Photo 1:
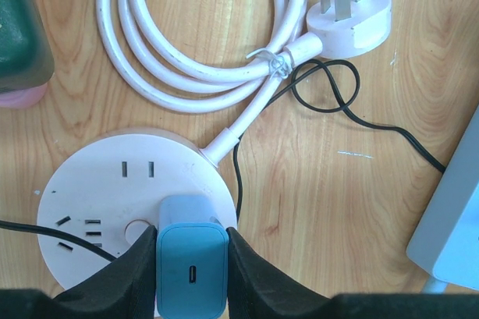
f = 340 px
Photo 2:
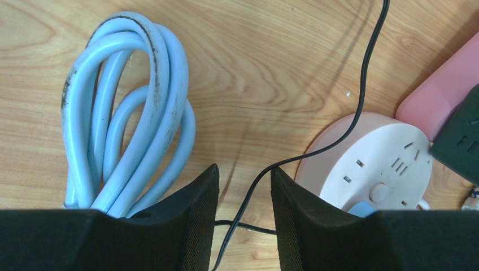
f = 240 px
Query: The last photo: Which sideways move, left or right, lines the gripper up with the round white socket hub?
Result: right
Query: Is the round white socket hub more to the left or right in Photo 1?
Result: left
